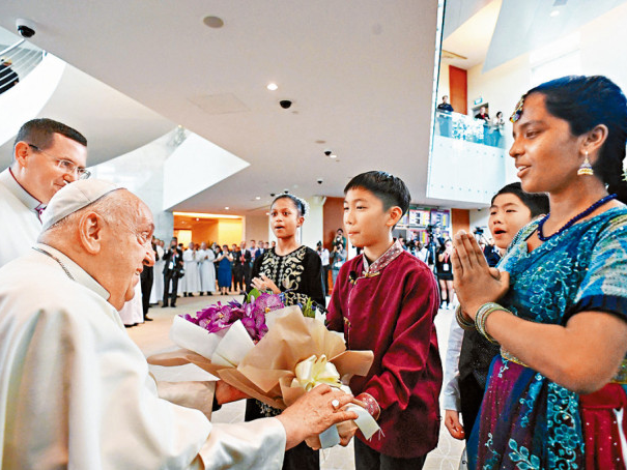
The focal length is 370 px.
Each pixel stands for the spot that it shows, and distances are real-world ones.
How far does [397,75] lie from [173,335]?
4219 millimetres

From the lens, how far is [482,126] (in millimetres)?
12699

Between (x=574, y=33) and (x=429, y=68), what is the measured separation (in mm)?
10711

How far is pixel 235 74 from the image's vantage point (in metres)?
4.42

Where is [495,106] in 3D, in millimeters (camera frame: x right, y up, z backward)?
(7382, 5214, -14590)

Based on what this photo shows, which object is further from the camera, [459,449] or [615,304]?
[459,449]

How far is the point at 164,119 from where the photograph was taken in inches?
313

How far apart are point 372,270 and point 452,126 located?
11741 millimetres

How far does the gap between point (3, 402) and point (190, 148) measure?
12.2 m

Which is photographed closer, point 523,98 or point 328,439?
point 523,98

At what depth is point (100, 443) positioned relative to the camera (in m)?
0.69

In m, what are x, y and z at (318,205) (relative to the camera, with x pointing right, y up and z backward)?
(0.21, 1.10, -13.64)

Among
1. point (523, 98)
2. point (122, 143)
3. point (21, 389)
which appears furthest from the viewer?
point (122, 143)

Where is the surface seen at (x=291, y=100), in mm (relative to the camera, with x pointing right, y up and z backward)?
(-305, 1911, -5222)

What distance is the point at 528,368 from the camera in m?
0.77

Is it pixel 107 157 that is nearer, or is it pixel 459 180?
pixel 107 157

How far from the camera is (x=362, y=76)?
4.42 metres

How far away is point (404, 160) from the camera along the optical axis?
831 cm

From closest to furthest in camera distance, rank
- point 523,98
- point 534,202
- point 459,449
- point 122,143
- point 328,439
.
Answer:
1. point 523,98
2. point 328,439
3. point 534,202
4. point 459,449
5. point 122,143

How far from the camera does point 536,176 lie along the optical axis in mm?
775

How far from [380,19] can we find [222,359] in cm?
333

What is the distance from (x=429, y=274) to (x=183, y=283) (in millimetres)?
13001

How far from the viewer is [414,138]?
6678 mm
